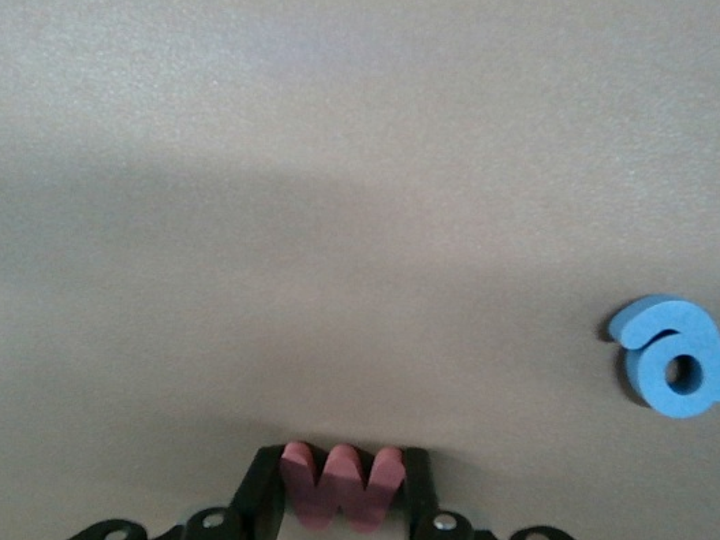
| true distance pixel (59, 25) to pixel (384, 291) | 0.110 m |
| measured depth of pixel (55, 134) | 0.147 m |
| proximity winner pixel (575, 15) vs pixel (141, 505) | pixel (575, 15) |
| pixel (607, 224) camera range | 0.138 m |
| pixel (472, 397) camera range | 0.148 m |
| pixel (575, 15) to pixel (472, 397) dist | 0.103 m |
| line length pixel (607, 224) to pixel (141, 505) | 0.160 m |
